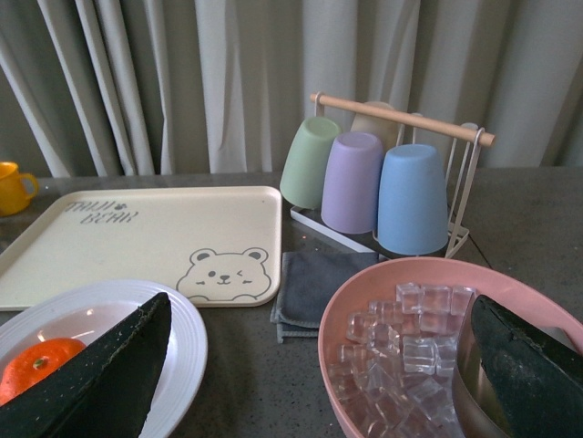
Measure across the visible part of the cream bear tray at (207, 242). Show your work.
Actual size ≈ 37.4 cm
Edge pixels: (5, 250), (280, 245)
Apparent size = sqrt((280 - 5)^2 + (250 - 245)^2) = 275 px
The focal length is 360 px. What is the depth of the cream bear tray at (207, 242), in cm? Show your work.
Depth = focal length * actual size / apparent size = 360 * 37.4 / 275 = 49.0 cm
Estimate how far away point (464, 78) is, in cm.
58.7
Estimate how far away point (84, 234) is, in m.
0.534
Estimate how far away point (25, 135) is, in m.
0.659
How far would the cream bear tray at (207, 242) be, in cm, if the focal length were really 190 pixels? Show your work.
Depth = focal length * actual size / apparent size = 190 * 37.4 / 275 = 25.8 cm
